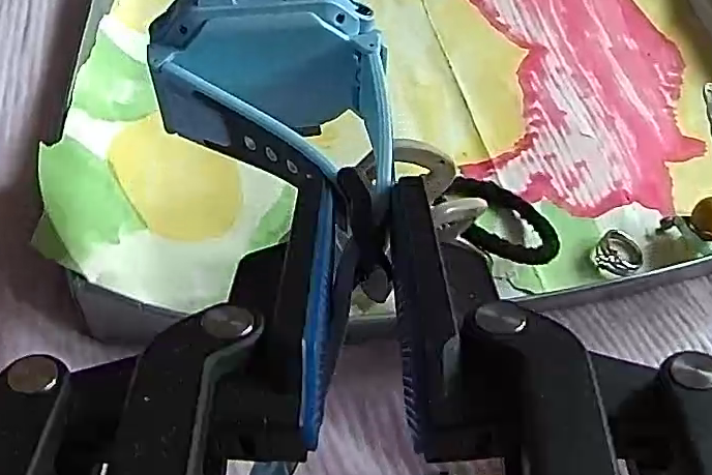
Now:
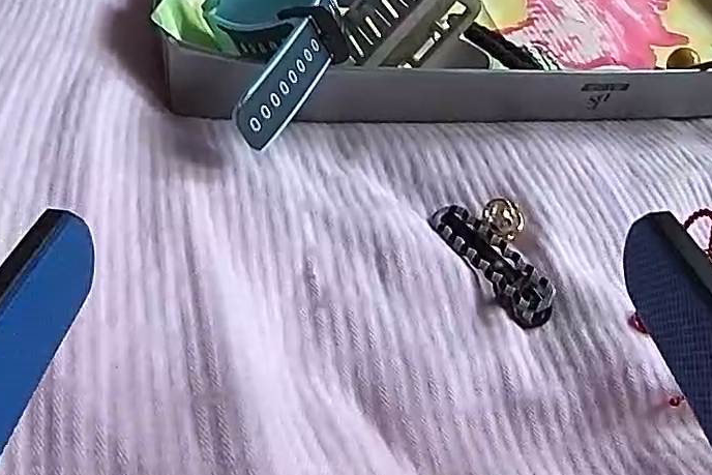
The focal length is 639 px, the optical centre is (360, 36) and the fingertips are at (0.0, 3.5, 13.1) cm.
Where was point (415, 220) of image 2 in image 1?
out of view
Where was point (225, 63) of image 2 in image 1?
[146, 313]
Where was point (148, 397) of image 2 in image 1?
out of view
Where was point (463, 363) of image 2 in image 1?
out of view
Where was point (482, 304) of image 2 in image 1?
out of view
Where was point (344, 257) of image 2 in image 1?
out of view
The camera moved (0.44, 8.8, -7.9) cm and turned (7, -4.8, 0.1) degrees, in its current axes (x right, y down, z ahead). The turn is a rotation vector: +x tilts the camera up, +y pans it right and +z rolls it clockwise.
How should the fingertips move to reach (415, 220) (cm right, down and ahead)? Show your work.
In image 1: out of view, so can't triangulate
Depth by eye ≈ 20.3 cm
Right of the camera ≈ 1.8 cm
Down from the camera ≈ 6.1 cm
From the fingertips = (right, down, depth) - fingertips = (1.8, 6.1, 20.3) - (0.0, 3.5, 13.1) = (1.8, 2.6, 7.2) cm
Is that point where the fingertips would close? no
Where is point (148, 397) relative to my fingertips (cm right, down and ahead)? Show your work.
In image 1: out of view, so can't triangulate
Depth by eye ≈ 12.0 cm
Right of the camera ≈ -4.7 cm
Down from the camera ≈ 8.0 cm
From the fingertips = (right, down, depth) - fingertips = (-4.7, 8.0, 12.0) - (0.0, 3.5, 13.1) = (-4.7, 4.5, -1.1) cm
Is that point where the fingertips would close? no
